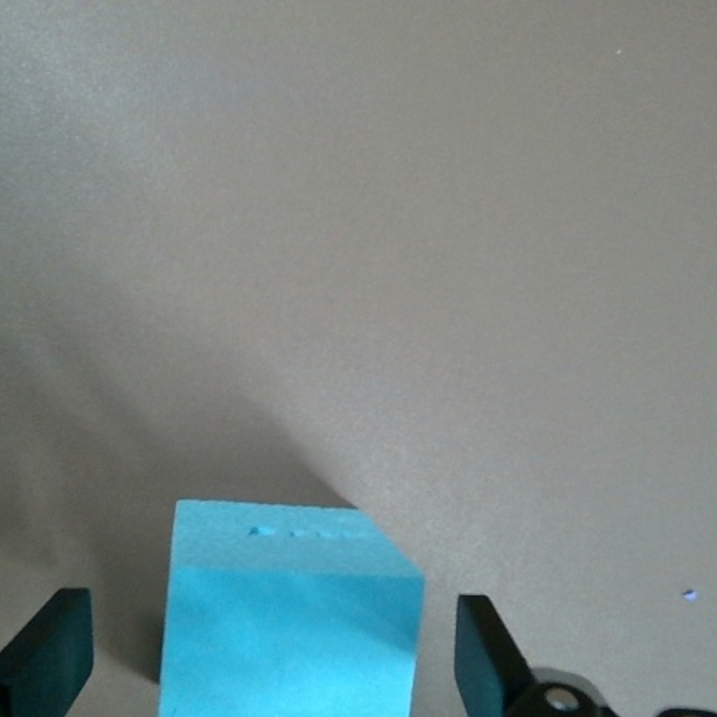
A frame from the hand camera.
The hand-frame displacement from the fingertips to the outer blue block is 7 mm right, 21 mm up and 34 mm back.
